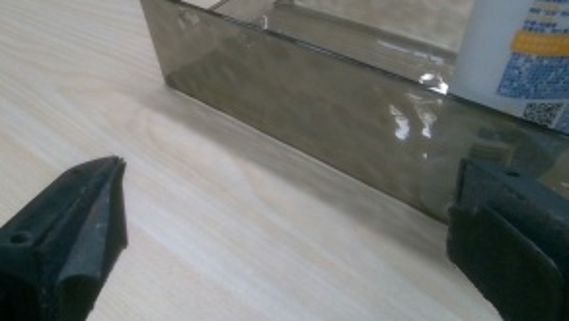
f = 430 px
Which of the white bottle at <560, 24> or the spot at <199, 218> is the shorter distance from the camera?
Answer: The white bottle at <560, 24>.
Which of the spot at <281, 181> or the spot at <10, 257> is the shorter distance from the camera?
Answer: The spot at <10, 257>.
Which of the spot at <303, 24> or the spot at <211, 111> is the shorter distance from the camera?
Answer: The spot at <211, 111>.
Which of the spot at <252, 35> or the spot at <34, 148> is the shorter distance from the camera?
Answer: The spot at <252, 35>.
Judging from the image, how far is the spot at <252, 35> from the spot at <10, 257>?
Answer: 6.8 inches.
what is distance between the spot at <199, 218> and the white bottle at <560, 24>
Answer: 6.9 inches.
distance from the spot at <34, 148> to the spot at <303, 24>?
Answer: 9.0 inches.
